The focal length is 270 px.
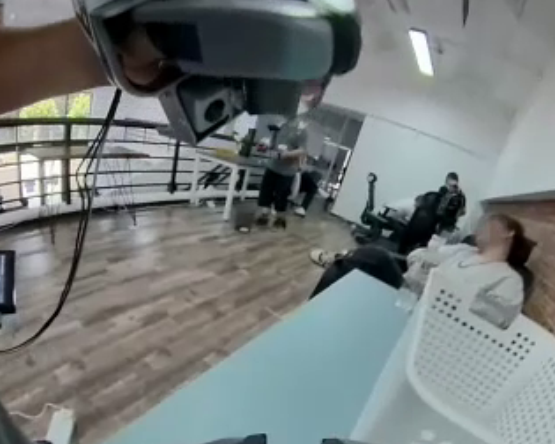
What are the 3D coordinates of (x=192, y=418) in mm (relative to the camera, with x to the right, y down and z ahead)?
(-115, 244, 273)

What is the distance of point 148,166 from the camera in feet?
11.277

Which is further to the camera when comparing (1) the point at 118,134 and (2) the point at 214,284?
(1) the point at 118,134

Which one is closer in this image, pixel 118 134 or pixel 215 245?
pixel 215 245

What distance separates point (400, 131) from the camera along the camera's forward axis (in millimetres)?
4222

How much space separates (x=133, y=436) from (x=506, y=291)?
140.8 cm

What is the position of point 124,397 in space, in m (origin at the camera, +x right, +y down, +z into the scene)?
(-0.711, 0.732, 0.929)

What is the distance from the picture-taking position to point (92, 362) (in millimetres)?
1059

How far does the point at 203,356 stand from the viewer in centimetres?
129.4

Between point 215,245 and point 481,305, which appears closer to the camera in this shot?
point 481,305

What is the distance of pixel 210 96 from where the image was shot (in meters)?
0.186

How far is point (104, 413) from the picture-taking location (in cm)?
82.5

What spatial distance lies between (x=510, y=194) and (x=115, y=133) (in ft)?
13.434

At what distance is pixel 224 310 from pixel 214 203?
258.4cm

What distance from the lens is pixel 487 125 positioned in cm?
353.5

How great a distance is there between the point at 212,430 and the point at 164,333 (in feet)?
4.308

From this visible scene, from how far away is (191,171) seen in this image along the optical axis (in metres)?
3.931

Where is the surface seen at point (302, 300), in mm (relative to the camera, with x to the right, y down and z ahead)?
(202, 630, 2111)

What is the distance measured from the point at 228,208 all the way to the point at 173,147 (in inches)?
45.38

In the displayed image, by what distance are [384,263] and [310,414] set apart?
33.87 inches

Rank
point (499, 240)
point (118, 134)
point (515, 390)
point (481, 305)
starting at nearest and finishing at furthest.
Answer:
1. point (515, 390)
2. point (481, 305)
3. point (499, 240)
4. point (118, 134)

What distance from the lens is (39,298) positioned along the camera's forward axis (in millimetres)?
1371

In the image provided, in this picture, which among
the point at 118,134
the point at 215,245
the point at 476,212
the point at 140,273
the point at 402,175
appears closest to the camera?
the point at 140,273
